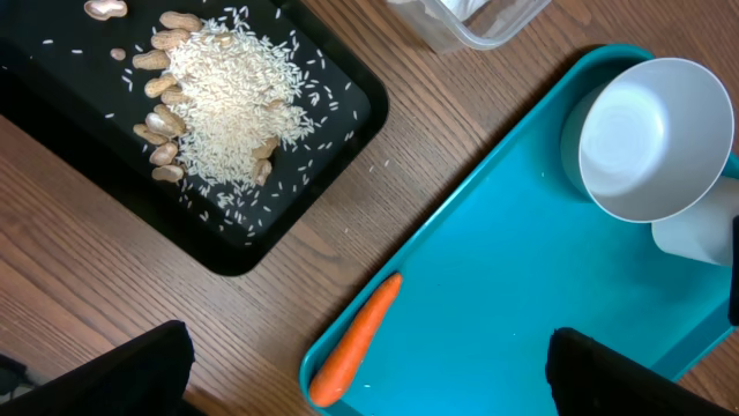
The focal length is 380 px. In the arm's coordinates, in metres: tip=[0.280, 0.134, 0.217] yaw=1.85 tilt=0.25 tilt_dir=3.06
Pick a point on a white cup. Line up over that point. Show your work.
White cup: pixel (694, 235)
Where the gripper would land: (345, 190)
Offset right in the picture ≈ 0.281 m
Offset up in the picture ≈ -0.030 m
Picture right, in the arm's axes = (cos(yaw), sin(yaw)) = (cos(1.85), sin(1.85)) = (-0.276, 0.961)
Picture up, in the arm's axes = (-sin(yaw), cos(yaw)) = (-0.961, -0.276)
Move = offset right × picture right + offset up × picture up = 0.281 × (-0.276, 0.961) + (-0.030) × (-0.961, -0.276) = (-0.049, 0.278) m
Target = tip + move = (0.280, 0.134) + (-0.049, 0.278) = (0.231, 0.412) m
Length of the move = √((-0.049)² + 0.278²) = 0.282 m
Already lined up (within 0.02 m)? 0.282 ≥ 0.02, so no
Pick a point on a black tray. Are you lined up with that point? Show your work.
Black tray: pixel (62, 87)
Where the gripper would land: (345, 190)
Offset right in the picture ≈ -0.209 m
Offset up in the picture ≈ 0.079 m
Picture right, in the arm's axes = (cos(yaw), sin(yaw)) = (cos(1.85), sin(1.85)) = (-0.276, 0.961)
Picture up, in the arm's axes = (-sin(yaw), cos(yaw)) = (-0.961, -0.276)
Move = offset right × picture right + offset up × picture up = -0.209 × (-0.276, 0.961) + 0.079 × (-0.961, -0.276) = (-0.018, -0.223) m
Target = tip + move = (0.280, 0.134) + (-0.018, -0.223) = (0.262, -0.089) m
Length of the move = √((-0.018)² + (-0.223)²) = 0.224 m
Lined up (within 0.02 m)? 0.224 ≥ 0.02, so no
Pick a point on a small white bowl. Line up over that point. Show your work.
Small white bowl: pixel (652, 142)
Where the gripper would land: (345, 190)
Offset right in the picture ≈ 0.262 m
Offset up in the picture ≈ 0.042 m
Picture right, in the arm's axes = (cos(yaw), sin(yaw)) = (cos(1.85), sin(1.85)) = (-0.276, 0.961)
Picture up, in the arm's axes = (-sin(yaw), cos(yaw)) = (-0.961, -0.276)
Move = offset right × picture right + offset up × picture up = 0.262 × (-0.276, 0.961) + 0.042 × (-0.961, -0.276) = (-0.113, 0.240) m
Target = tip + move = (0.280, 0.134) + (-0.113, 0.240) = (0.167, 0.374) m
Length of the move = √((-0.113)² + 0.240²) = 0.265 m
Already lined up (within 0.02 m)? 0.265 ≥ 0.02, so no
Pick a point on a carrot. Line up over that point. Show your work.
Carrot: pixel (331, 380)
Where the gripper would land: (345, 190)
Offset right in the picture ≈ -0.013 m
Offset up in the picture ≈ -0.161 m
Picture right, in the arm's axes = (cos(yaw), sin(yaw)) = (cos(1.85), sin(1.85)) = (-0.276, 0.961)
Picture up, in the arm's axes = (-sin(yaw), cos(yaw)) = (-0.961, -0.276)
Move = offset right × picture right + offset up × picture up = -0.013 × (-0.276, 0.961) + (-0.161) × (-0.961, -0.276) = (0.158, 0.032) m
Target = tip + move = (0.280, 0.134) + (0.158, 0.032) = (0.438, 0.166) m
Length of the move = √(0.158² + 0.032²) = 0.161 m
Already lined up (within 0.02 m)? 0.161 ≥ 0.02, so no
